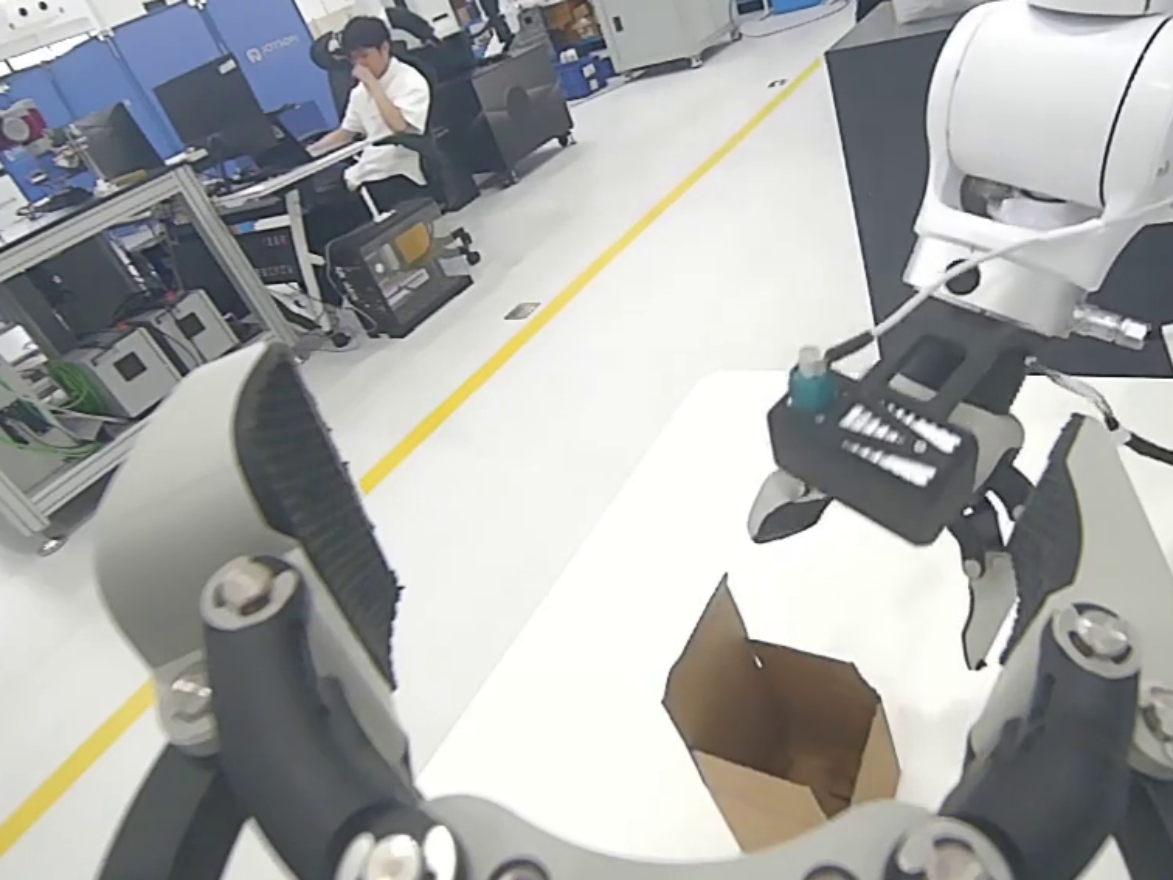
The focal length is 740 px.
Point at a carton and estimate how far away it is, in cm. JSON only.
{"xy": [790, 742], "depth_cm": 48.9}
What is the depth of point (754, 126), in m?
4.122
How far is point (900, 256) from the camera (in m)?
1.349
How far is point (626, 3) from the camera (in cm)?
577.9
